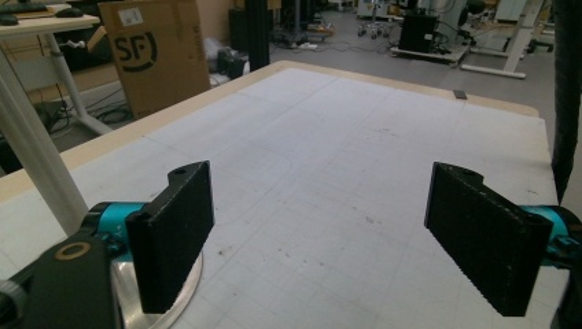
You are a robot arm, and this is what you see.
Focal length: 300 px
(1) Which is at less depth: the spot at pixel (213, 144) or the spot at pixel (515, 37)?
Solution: the spot at pixel (213, 144)
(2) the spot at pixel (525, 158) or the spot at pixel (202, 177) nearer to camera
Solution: the spot at pixel (202, 177)
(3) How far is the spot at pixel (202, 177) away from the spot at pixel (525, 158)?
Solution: 45.4 cm
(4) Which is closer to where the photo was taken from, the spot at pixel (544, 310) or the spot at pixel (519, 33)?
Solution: the spot at pixel (544, 310)
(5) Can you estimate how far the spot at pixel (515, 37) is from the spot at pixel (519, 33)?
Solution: 6.1 cm
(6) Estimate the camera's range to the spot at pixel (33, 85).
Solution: 165.9 cm
